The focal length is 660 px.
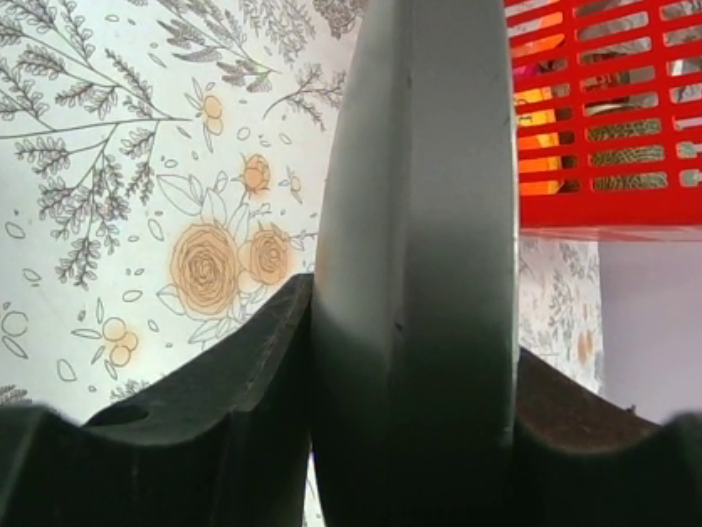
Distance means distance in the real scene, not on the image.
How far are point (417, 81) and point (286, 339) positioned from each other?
0.051m

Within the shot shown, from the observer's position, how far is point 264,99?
1.053 ft

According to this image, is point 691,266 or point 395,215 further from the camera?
point 691,266

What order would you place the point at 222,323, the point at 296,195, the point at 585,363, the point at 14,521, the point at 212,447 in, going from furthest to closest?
the point at 585,363
the point at 296,195
the point at 222,323
the point at 212,447
the point at 14,521

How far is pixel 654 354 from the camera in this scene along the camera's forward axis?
2.893 feet

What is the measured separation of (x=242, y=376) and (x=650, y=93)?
359mm

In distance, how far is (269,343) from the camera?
4.15 inches

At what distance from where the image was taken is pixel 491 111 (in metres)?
0.070

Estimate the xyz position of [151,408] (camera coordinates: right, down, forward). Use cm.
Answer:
(-2.3, 1.7, 7.9)

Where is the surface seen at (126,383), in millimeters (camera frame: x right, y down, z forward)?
(-81, 43, 246)

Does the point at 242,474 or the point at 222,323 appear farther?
the point at 222,323

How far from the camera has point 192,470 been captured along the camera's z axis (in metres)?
0.054

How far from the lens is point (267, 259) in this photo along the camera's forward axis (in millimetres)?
316

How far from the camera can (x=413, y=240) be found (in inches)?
2.54

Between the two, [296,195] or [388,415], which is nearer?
[388,415]

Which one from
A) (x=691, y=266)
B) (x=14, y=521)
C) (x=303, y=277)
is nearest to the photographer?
(x=14, y=521)

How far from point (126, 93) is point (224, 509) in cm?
22.2

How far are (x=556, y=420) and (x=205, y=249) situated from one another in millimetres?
226

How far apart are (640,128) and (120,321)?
29.4 centimetres

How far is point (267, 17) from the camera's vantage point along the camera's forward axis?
0.328 meters

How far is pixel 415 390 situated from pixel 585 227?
35.4cm

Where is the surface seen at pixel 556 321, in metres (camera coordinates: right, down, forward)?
(0.222, 0.062, 0.705)

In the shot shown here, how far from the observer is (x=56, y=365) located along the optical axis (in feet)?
0.733
